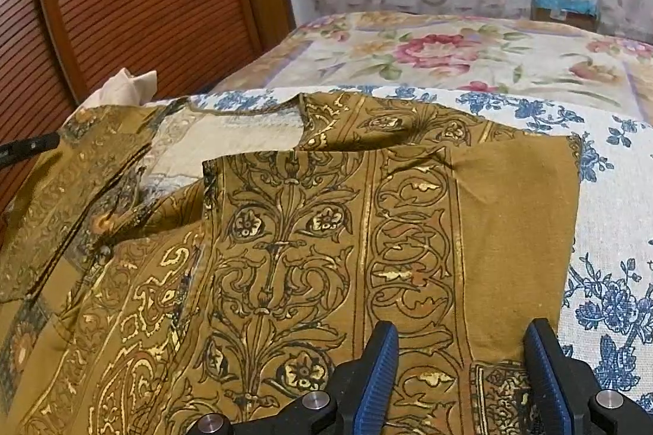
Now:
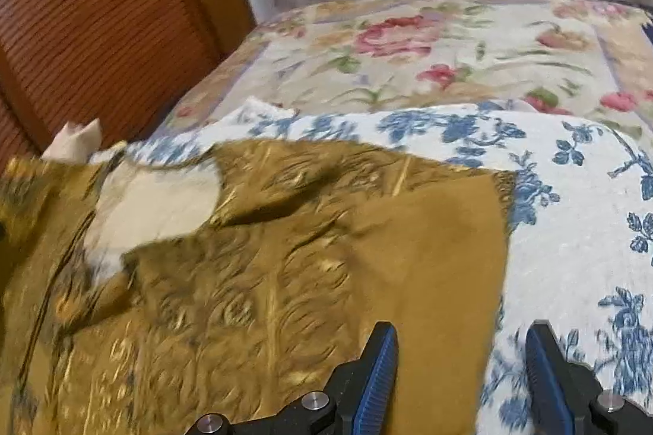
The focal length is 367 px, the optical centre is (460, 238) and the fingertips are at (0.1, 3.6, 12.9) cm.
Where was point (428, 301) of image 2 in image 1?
[515, 222]
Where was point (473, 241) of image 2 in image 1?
[553, 181]
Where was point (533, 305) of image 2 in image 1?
[599, 239]
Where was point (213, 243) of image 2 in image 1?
[306, 163]
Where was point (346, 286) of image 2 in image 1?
[442, 204]
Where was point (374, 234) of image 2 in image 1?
[467, 168]
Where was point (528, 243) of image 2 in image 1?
[591, 194]
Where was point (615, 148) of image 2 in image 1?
out of view
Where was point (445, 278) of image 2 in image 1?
[530, 206]
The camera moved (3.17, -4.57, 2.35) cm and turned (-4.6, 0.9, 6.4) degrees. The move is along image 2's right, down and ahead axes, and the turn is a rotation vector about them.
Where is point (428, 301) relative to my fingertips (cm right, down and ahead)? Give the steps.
In image 1: (515, 222)
Lens distortion: small
Without the rotation = (515, 222) rotated by (4.6, -0.9, -6.4) degrees = (506, 187)
Shift in y = 187 - 301 = -114 px
Pixels from centre = 187 - 238 = -51 px
Depth = (focal length * move down - pixels from centre * move ahead) / shift = (367 * (-4.57) - (-51) * 2.35) / (-114) = (-1677.19 - (-119.85)) / (-114) = -1557.34 / (-114) = 13.7 cm
Right of the camera = (x - centre x) * depth / focal length = (428 - 460) * 13.7 / 367 = -1.2 cm
Down from the camera = (y - centre y) * depth / focal length = (301 - 238) * 13.7 / 367 = 2.4 cm
Offset = (right, down, depth) - fingertips = (-1.2, 2.4, 13.7) - (0.1, 3.6, 12.9) = (-1.3, -1.2, 0.8) cm
Is that point where the fingertips would close? maybe
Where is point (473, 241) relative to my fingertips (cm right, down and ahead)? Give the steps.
In image 1: (553, 181)
Lens distortion: small
Without the rotation = (553, 181) rotated by (4.6, -0.9, -6.4) degrees = (540, 141)
Shift in y = 141 - 241 = -100 px
Pixels from centre = 141 - 238 = -97 px
Depth = (focal length * move down - pixels from centre * move ahead) / shift = (367 * (-4.57) - (-97) * 2.35) / (-100) = (-1677.19 - (-227.95)) / (-100) = -1449.24 / (-100) = 14.5 cm
Right of the camera = (x - centre x) * depth / focal length = (473 - 460) * 14.5 / 367 = 0.5 cm
Down from the camera = (y - centre y) * depth / focal length = (241 - 238) * 14.5 / 367 = 0.1 cm
Offset = (right, down, depth) - fingertips = (0.5, 0.1, 14.5) - (0.1, 3.6, 12.9) = (0.4, -3.5, 1.6) cm
Is that point where the fingertips would close? no
